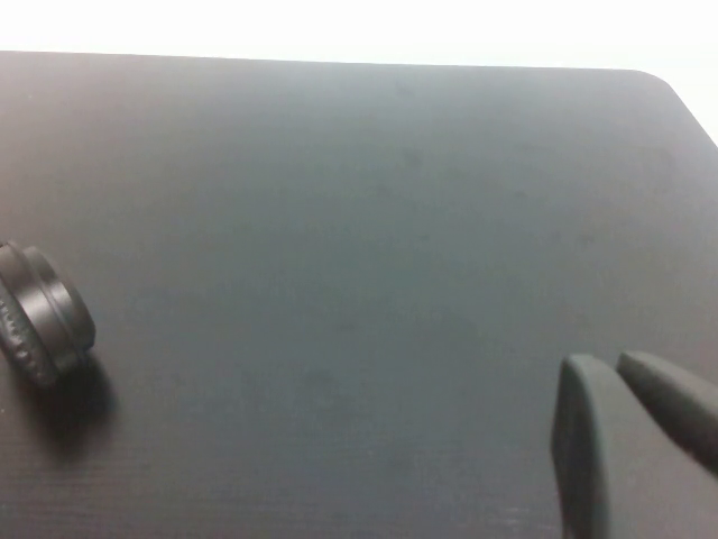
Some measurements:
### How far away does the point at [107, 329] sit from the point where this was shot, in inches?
11.9

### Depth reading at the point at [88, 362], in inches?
11.3

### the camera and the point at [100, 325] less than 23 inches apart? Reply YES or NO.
YES.

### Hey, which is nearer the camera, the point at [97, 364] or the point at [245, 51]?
point at [97, 364]

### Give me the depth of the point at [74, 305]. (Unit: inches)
10.6

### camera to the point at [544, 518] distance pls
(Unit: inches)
9.7

